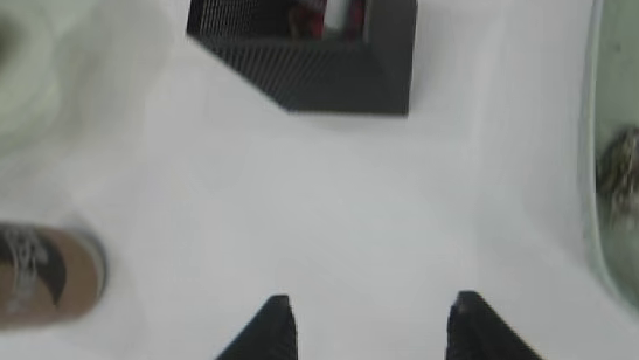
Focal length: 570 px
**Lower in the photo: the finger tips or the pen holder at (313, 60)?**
In the photo, the finger tips appear lower than the pen holder at (313, 60).

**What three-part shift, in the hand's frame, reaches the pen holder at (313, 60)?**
2.0 cm to the left, 2.5 cm up and 13.4 cm forward in the gripper frame.

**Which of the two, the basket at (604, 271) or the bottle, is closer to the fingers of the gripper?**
It would be the basket.

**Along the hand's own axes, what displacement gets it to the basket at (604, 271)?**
Measured from the fingertips in the end effector's frame, the basket at (604, 271) lies 8.1 cm to the right, 3.3 cm down and 6.5 cm forward.

